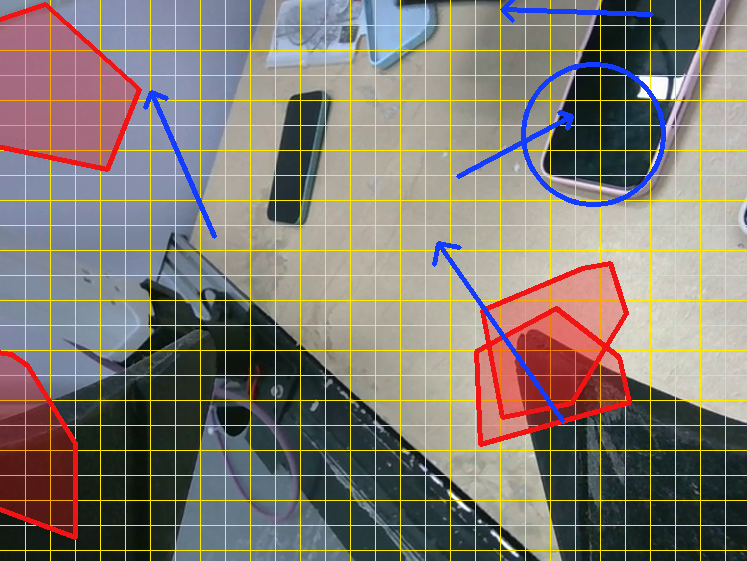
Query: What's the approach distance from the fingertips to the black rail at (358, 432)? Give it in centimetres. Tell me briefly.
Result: About 10.1 centimeters, forward only.
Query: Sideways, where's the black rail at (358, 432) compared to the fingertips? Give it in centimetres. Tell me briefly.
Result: My estimate is 1.0 centimeters left.
